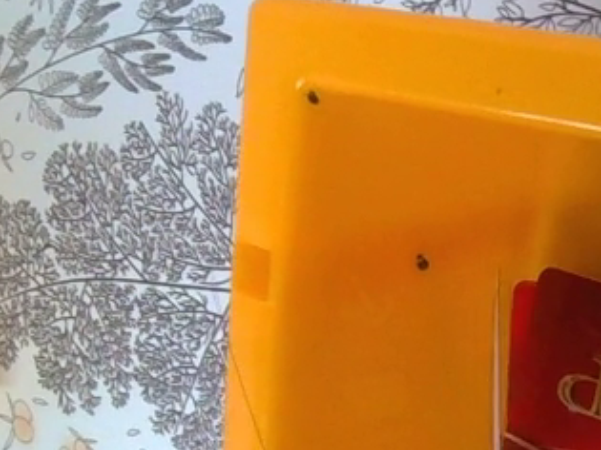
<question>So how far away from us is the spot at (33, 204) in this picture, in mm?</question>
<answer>Roughly 280 mm</answer>
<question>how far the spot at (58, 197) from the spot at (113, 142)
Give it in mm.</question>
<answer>Roughly 32 mm</answer>
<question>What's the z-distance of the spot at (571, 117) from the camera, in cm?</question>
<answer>Roughly 8.1 cm</answer>
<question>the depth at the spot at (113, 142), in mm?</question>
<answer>Roughly 252 mm</answer>
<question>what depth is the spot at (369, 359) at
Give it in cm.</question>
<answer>Roughly 12.5 cm</answer>
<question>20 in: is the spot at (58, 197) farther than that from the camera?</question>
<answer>Nope</answer>
